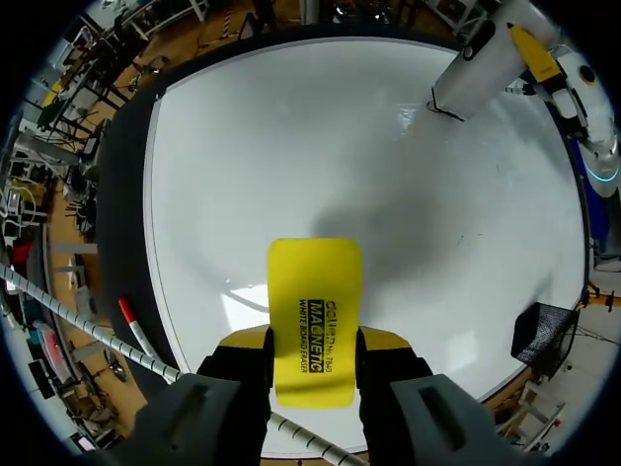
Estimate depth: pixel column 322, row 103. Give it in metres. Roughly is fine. 0.19 m
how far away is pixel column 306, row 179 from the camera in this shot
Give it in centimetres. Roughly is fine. 19 cm
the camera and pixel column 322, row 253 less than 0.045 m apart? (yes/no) no
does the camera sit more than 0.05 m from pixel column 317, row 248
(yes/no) yes
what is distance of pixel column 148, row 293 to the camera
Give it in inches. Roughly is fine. 8 in
